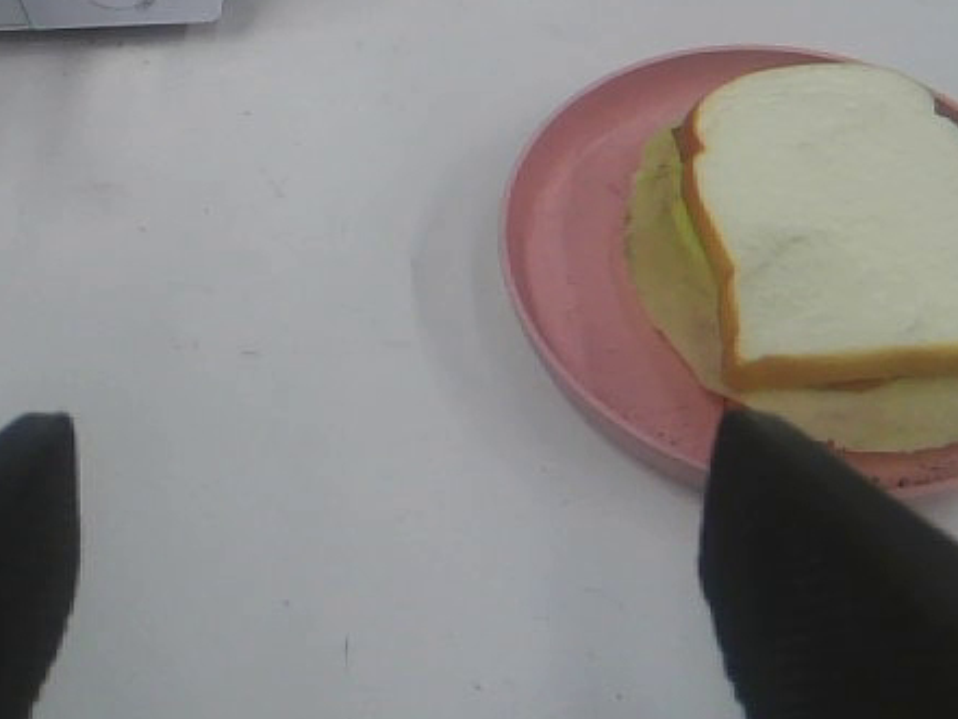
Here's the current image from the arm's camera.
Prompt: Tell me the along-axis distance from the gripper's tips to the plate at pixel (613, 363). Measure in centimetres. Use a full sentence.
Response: The axial distance from the jaws to the plate at pixel (613, 363) is 25.0 cm.

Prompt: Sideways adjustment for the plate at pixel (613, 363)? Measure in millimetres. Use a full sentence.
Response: To line the gripper up with the plate at pixel (613, 363), it needs to move 86 mm to the right.

